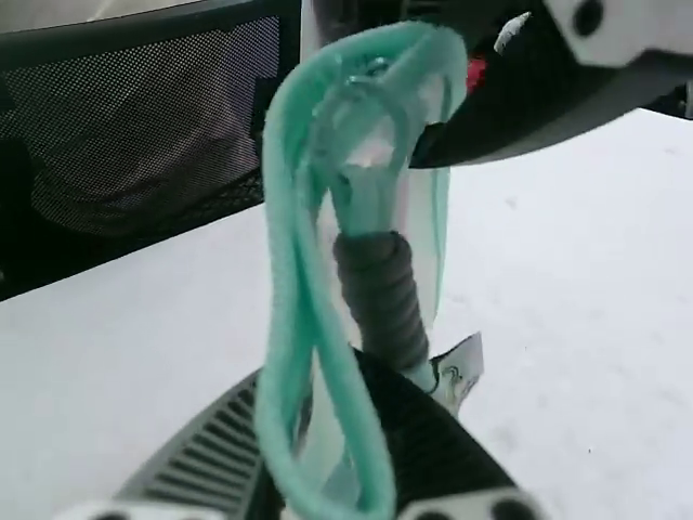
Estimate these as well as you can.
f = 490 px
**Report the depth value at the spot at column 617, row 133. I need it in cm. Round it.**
49

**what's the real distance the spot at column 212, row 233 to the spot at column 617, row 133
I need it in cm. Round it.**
41

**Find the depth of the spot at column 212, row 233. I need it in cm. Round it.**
45

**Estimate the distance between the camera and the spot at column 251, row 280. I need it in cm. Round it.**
38

